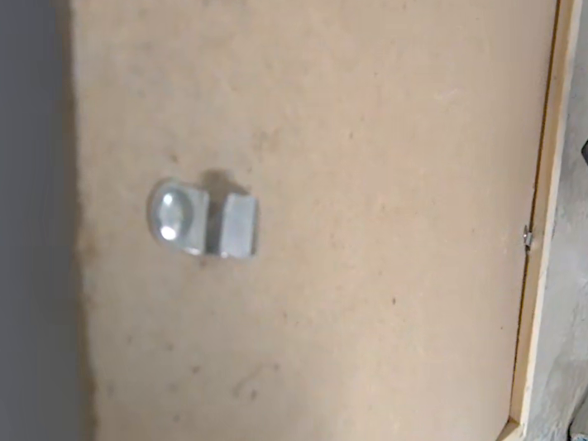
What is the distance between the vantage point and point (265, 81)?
8.7cm

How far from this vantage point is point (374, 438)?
143 mm

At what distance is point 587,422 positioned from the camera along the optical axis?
49.9 centimetres

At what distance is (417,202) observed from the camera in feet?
0.482

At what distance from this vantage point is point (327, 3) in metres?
0.100

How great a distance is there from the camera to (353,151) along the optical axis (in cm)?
11.3

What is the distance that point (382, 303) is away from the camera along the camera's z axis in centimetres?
13.5

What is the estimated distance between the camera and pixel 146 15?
7.4 centimetres

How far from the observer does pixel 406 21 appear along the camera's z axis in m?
0.129
